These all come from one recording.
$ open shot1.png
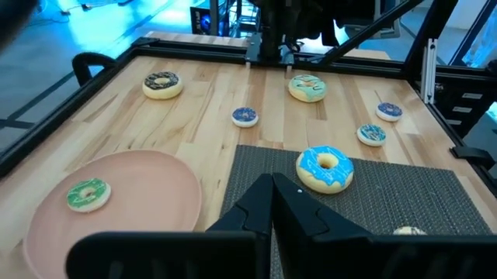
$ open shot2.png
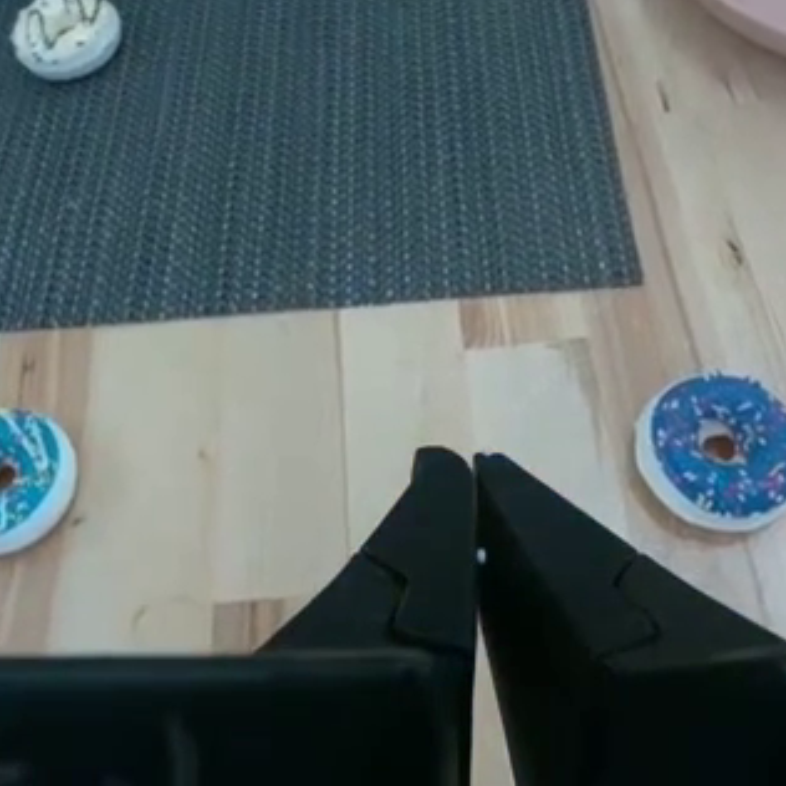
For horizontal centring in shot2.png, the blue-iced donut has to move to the left.
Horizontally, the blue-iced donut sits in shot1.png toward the right.
